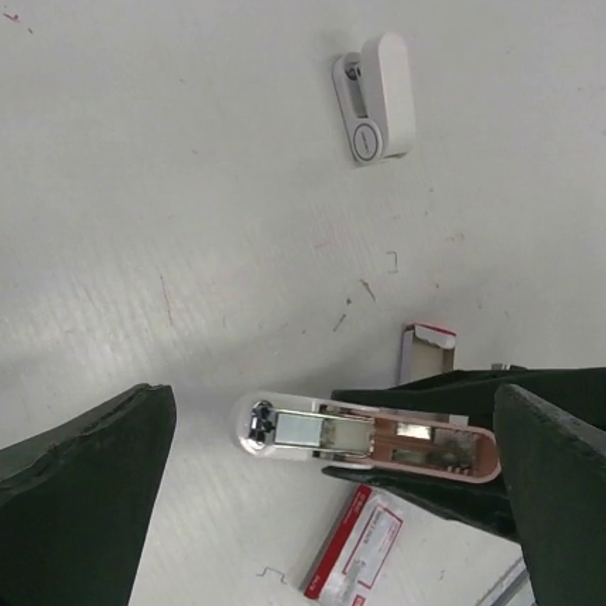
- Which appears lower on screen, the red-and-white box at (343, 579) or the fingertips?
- The red-and-white box at (343, 579)
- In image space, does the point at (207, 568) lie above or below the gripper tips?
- Below
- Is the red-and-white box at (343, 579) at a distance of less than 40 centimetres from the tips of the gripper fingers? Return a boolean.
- True
